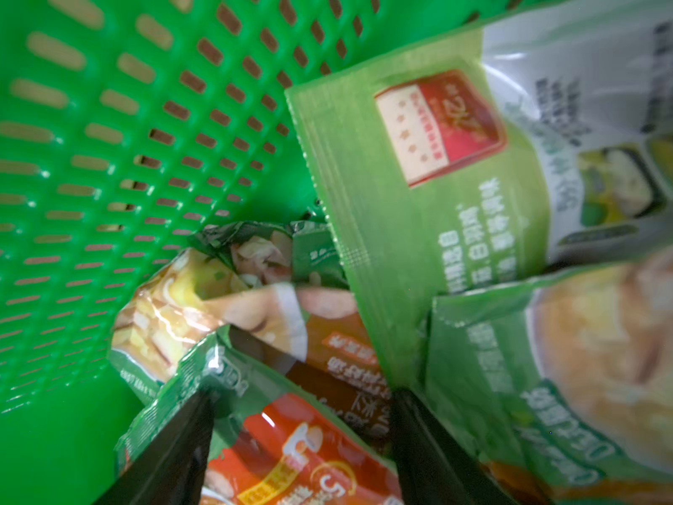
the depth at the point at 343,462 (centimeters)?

7.6 centimeters.

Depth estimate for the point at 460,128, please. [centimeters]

7.1 centimeters.

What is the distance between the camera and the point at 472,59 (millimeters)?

76 millimeters.

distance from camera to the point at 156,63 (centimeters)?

5.6 centimeters.

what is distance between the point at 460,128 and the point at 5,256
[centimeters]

11.4 centimeters.

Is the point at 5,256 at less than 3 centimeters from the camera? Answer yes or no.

No.

